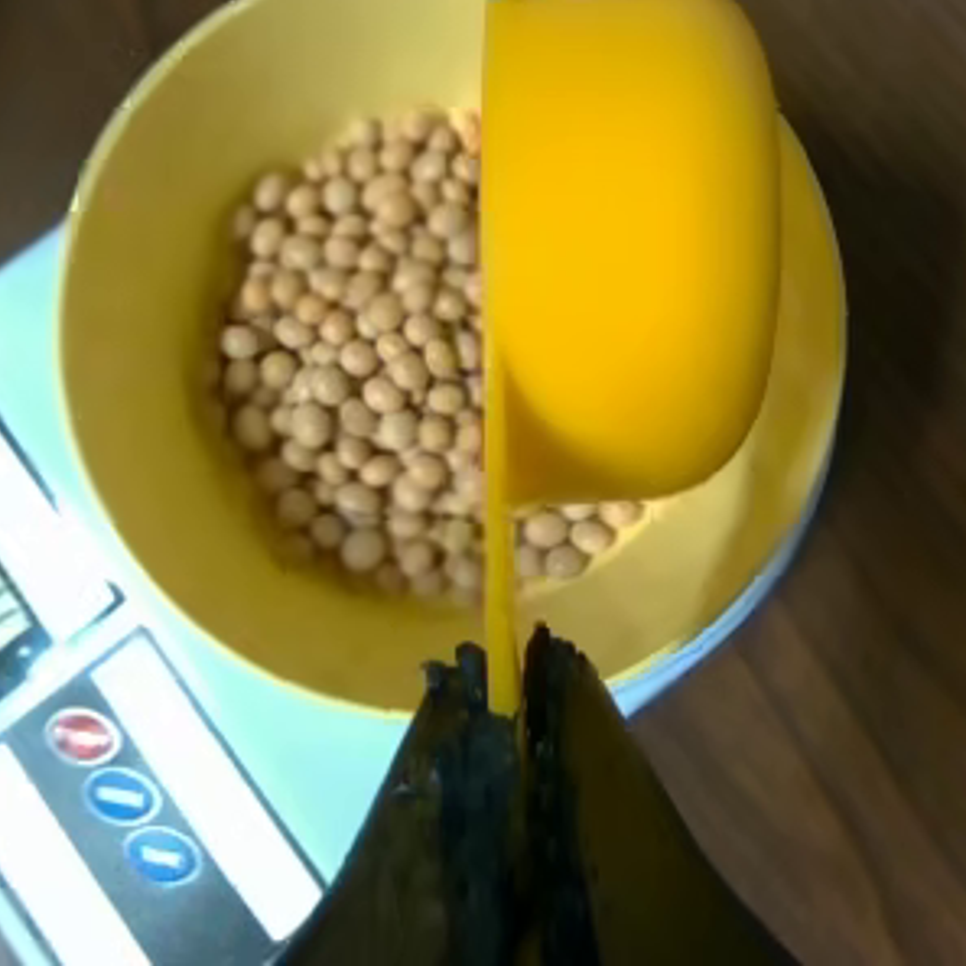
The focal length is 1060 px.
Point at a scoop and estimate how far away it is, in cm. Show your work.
Pixel: (629, 102)
Opposite edges: (483, 248), (775, 248)
Apparent size = 775 − 483 = 292 px
Actual size ≈ 2.8 cm
Distance = focal length × actual size ÷ apparent size = 1060 × 2.8 ÷ 292 = 10.2 cm
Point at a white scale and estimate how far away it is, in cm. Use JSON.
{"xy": [144, 785], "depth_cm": 21.1}
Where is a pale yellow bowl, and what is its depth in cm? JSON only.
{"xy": [346, 40], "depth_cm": 17.8}
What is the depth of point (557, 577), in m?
0.191
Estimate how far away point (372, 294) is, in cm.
18.9
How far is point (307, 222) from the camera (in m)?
0.192
